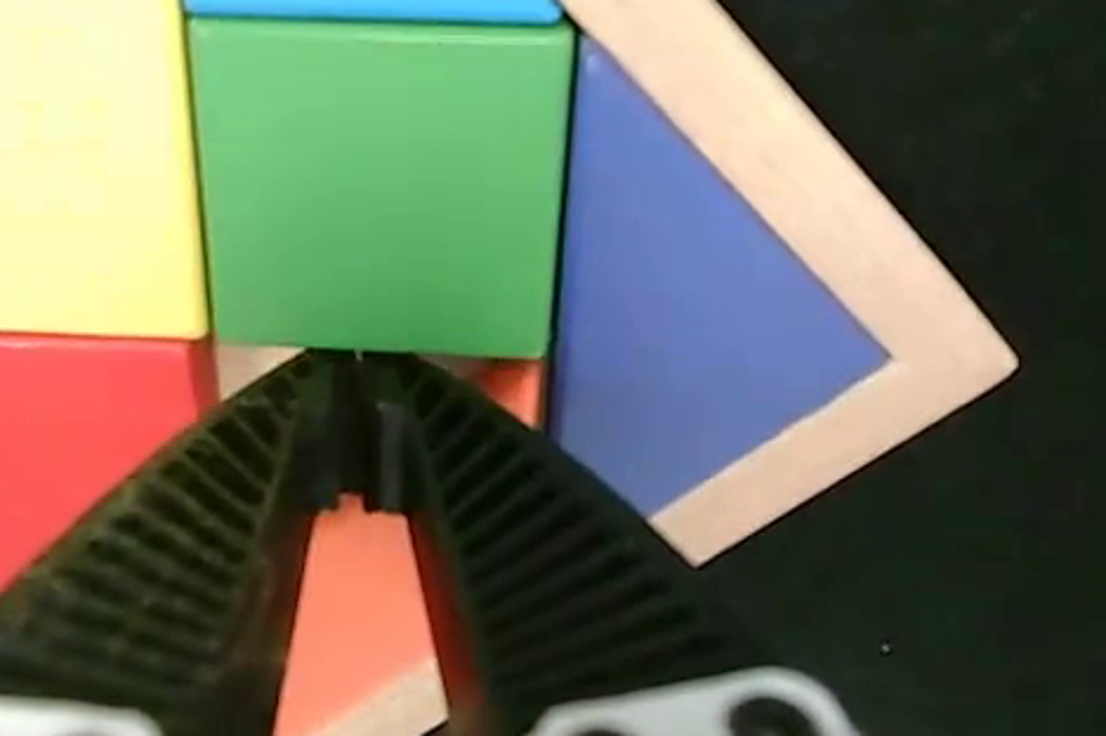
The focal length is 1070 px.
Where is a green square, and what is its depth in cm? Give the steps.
Location: (380, 159)
Edge pixels: (202, 184), (560, 192)
Size in pixels = √((560 - 202)² + (192 - 184)²) = 358 px
Real size ≈ 3.9 cm
Depth = focal length · real size / size in pixels = 1070 · 3.9 / 358 = 11.7 cm
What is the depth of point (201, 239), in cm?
12.0
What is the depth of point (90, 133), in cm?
11.3
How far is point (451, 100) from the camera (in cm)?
11.1
